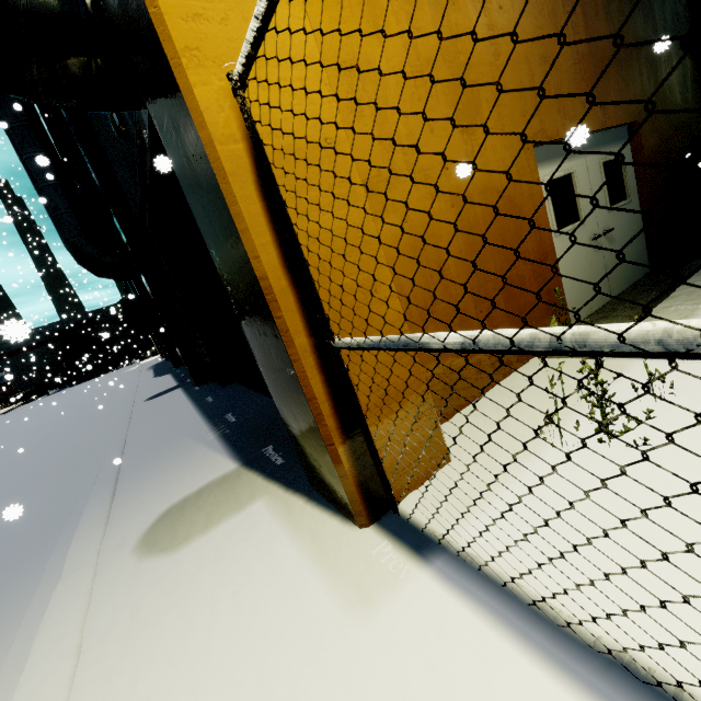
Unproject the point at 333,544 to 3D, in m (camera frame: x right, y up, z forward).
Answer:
(-0.12, -1.39, 2.51)

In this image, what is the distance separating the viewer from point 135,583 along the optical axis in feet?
9.50

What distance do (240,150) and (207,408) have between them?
6863 mm

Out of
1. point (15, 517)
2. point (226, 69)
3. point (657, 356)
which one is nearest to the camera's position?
point (657, 356)

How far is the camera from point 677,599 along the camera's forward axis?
1.51 metres

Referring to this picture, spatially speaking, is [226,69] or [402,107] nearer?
[226,69]

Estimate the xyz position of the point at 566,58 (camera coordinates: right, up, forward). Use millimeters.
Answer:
(2842, 3835, 4605)

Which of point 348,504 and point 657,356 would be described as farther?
point 348,504

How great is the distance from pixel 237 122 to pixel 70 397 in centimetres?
3777

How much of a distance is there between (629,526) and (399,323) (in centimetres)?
180

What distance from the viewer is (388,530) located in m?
2.47

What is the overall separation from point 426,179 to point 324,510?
3.21 metres

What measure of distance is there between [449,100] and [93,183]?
18280 mm

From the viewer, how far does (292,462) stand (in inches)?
155

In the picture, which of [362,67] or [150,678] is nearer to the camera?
[150,678]

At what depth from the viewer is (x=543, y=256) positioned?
4.43 metres

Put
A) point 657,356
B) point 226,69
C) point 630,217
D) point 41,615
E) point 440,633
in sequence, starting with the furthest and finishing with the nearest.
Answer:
point 630,217, point 41,615, point 226,69, point 440,633, point 657,356

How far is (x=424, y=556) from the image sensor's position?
7.07 ft

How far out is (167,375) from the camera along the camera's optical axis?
17625mm

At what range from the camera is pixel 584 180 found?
5.14 meters

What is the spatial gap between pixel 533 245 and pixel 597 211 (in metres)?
1.99

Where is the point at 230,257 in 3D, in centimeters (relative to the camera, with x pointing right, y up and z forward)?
(-84, 65, 246)

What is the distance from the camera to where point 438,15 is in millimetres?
3477
